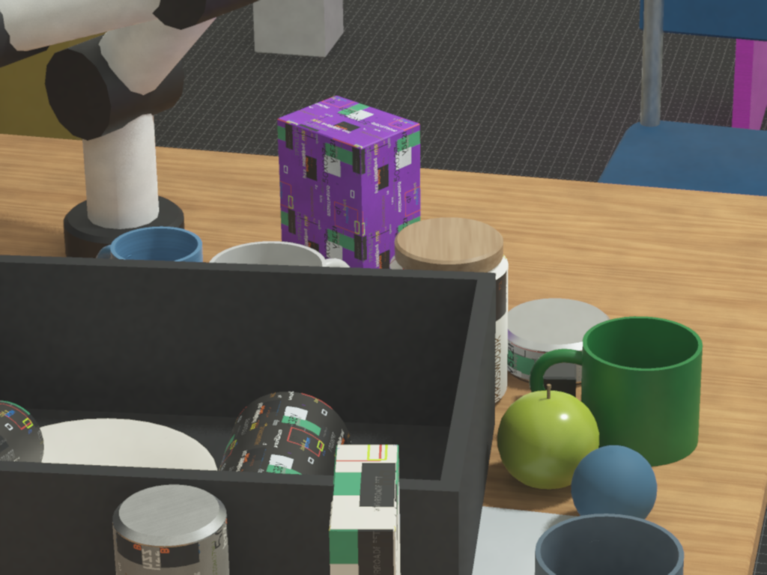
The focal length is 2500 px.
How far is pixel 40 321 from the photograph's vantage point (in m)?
1.78

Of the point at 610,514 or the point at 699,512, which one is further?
the point at 699,512

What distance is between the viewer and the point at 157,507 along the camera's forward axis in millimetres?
1453

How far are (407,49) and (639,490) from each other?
3.63 meters

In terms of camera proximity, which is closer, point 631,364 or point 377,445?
point 377,445

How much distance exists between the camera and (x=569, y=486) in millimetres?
1709

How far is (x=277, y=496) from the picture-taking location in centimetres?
148.4

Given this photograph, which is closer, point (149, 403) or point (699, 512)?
point (699, 512)

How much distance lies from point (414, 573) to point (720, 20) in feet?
6.96

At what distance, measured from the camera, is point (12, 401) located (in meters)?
1.81

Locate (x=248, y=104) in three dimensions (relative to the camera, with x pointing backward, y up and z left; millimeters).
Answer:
(-4929, 361, 266)

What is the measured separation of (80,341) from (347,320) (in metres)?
0.19

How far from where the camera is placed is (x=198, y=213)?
2129 millimetres

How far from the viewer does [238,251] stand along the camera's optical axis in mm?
1842

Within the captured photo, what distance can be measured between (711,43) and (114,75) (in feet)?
11.13

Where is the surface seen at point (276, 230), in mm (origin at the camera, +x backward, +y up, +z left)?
(-2096, 48, 90)

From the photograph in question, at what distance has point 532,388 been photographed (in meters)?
1.76
